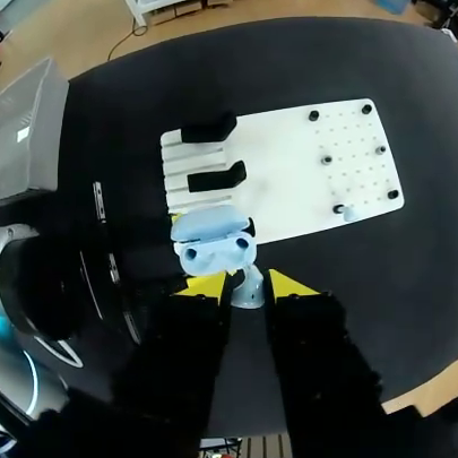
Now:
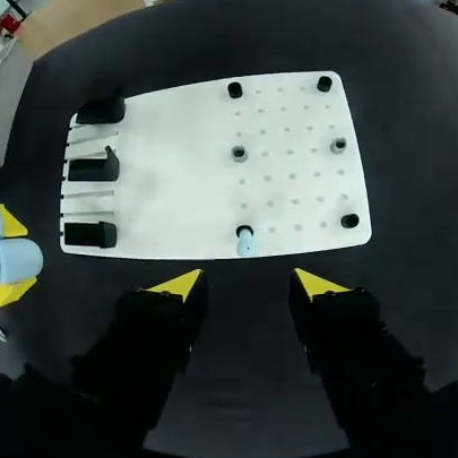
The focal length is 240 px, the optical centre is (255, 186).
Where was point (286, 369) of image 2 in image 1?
[369, 300]
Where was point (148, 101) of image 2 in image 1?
[246, 123]
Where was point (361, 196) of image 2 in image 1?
[395, 179]
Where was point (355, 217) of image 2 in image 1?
[396, 192]
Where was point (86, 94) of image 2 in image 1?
[168, 116]
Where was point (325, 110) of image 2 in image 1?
[369, 127]
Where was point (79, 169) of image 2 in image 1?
[200, 180]
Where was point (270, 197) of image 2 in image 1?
[348, 185]
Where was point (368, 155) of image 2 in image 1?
[396, 153]
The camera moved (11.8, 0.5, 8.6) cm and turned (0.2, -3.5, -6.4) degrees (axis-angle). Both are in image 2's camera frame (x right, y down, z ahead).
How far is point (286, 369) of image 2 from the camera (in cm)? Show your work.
Same point in image 1: (369, 300)
Lens distortion: too large to triangulate
Depth ~ 16.1 cm
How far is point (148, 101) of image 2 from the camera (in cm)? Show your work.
Same point in image 1: (246, 123)
Lens distortion: too large to triangulate
Depth ~ 20.7 cm
